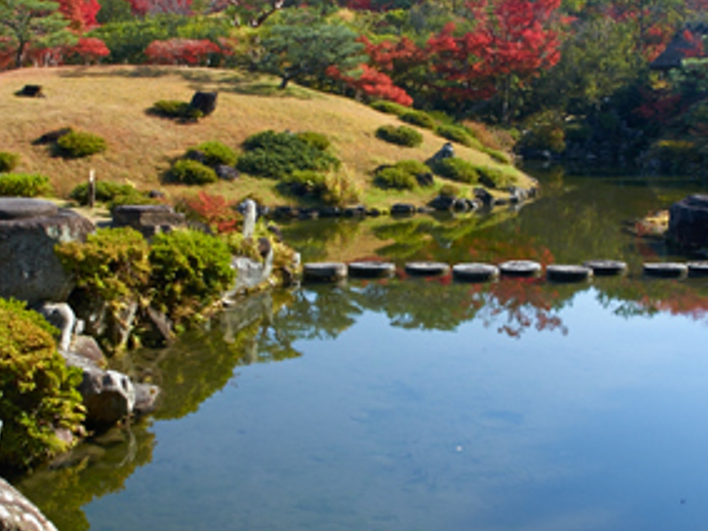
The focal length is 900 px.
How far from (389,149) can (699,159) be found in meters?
12.1

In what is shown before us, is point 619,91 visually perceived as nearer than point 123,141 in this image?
No

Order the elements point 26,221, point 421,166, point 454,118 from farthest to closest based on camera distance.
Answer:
point 454,118
point 421,166
point 26,221

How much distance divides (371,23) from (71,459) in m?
35.8

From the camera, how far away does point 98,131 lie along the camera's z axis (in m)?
23.1

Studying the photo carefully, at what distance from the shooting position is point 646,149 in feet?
115

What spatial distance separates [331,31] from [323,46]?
21.2 inches

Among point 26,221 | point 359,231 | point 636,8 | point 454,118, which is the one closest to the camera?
point 26,221

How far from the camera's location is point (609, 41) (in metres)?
37.8

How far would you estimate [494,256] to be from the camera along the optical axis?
17.2m

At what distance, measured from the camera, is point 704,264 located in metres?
15.8

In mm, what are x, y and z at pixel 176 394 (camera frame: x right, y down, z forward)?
(-1764, 1277, 8952)

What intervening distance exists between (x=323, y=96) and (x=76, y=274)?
65.8 feet

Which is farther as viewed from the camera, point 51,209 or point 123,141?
point 123,141

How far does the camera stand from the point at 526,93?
36328 millimetres

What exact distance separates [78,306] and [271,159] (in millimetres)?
13569

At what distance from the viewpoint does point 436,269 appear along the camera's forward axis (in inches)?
592

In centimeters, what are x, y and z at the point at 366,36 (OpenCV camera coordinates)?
(49, -903, 3561)

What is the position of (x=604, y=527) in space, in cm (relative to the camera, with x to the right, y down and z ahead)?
(169, 176, 609)

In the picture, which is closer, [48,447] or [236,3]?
[48,447]

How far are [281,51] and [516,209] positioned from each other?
10.5 metres

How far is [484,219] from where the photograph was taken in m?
22.4

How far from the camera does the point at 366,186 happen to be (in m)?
23.9
